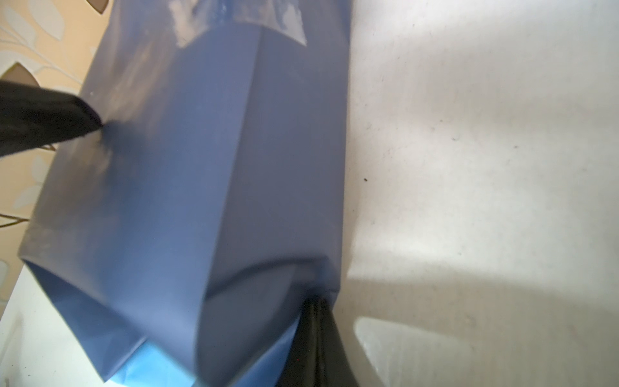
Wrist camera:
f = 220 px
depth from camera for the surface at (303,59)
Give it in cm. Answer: 7.8 centimetres
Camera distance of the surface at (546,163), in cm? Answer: 7.2 centimetres
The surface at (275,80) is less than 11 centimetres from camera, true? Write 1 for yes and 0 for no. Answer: 1
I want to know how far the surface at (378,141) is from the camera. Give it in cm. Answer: 10.4 centimetres
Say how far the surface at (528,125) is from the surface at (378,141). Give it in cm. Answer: 5.3 centimetres
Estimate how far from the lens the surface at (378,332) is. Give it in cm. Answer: 8.7 centimetres
